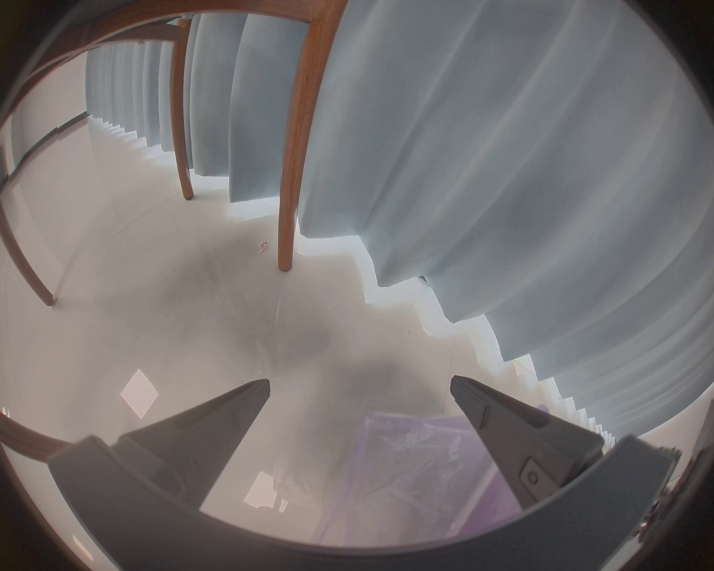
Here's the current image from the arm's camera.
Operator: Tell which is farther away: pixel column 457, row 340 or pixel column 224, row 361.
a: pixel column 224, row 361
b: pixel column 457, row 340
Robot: b
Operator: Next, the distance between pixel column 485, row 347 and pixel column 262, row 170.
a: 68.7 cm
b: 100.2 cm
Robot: a
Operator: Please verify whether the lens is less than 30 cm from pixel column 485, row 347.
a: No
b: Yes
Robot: a
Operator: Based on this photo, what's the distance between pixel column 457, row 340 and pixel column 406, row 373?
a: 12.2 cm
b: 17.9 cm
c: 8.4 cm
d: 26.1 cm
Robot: b
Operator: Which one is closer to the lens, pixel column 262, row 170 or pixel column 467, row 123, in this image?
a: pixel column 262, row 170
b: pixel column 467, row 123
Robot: b
